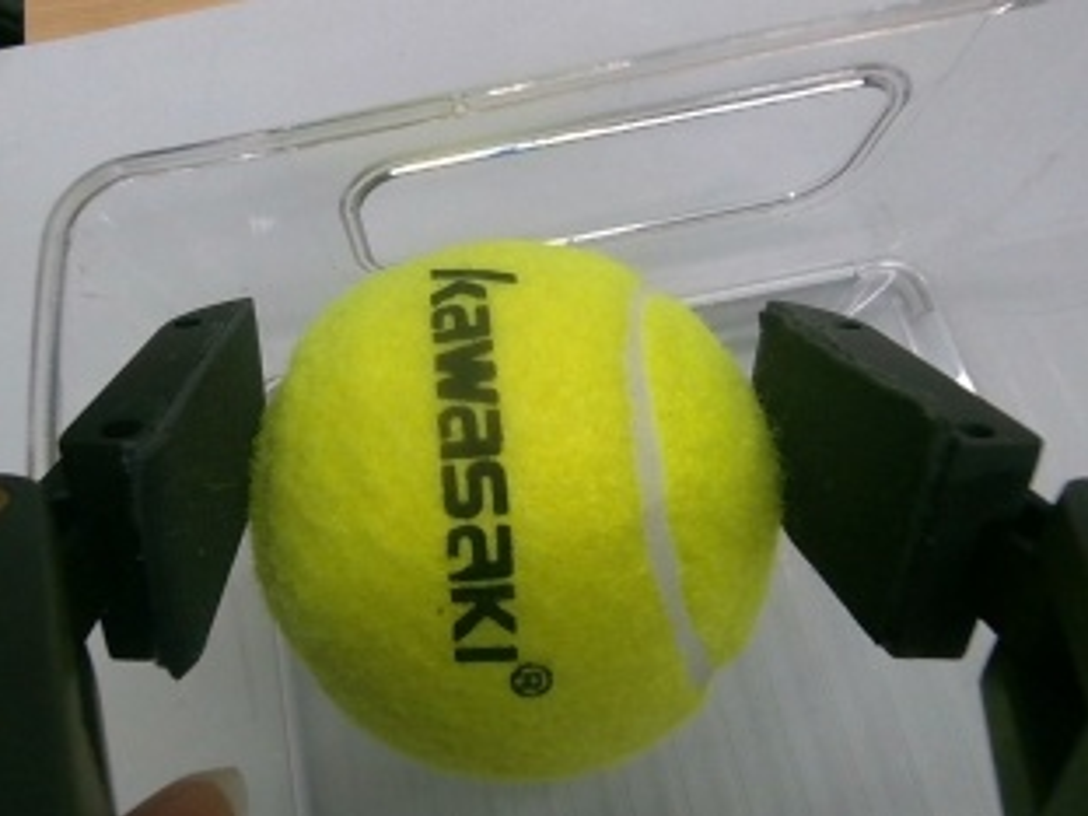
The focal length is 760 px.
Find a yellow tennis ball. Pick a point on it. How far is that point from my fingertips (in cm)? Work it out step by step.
Where the fingertips would meet: at (491, 387), depth: about 10.8 cm
Yellow tennis ball: at (512, 509), depth: about 6.3 cm
Forward = object depth - fingertip depth = 6.3 - 10.8 = -4.5 cm
Right of the fingertips: about 0.0 cm
Down from the fingertips: about 1.2 cm
Total distance = sqrt(forward^2 + right^2 + down^2) = sqrt((-4.5)^2 + 0.0^2 + 1.2^2) = 4.7 cm
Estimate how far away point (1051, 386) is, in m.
0.16
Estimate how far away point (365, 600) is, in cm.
6.7
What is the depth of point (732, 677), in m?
0.14
